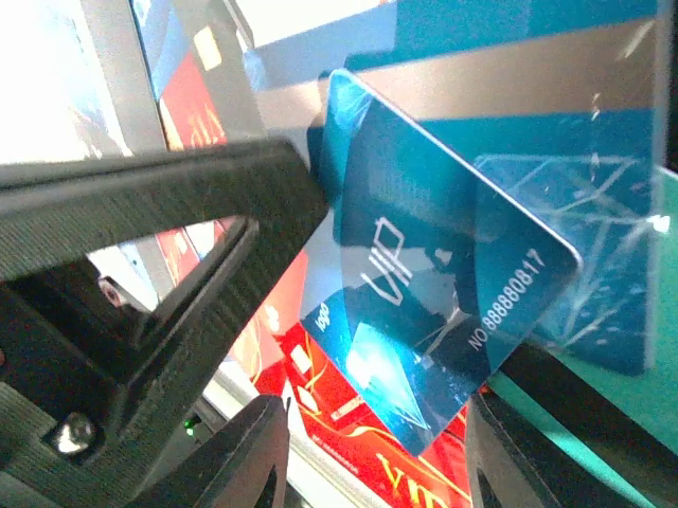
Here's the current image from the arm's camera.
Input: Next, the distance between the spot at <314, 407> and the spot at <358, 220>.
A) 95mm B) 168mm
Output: A
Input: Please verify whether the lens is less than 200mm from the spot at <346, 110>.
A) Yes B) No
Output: A
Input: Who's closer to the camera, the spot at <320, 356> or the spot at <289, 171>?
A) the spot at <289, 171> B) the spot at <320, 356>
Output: A
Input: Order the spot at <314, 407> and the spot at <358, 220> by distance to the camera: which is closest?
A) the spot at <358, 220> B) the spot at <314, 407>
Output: A
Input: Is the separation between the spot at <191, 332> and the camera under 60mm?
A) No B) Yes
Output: A
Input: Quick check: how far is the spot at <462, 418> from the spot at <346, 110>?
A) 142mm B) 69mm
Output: B
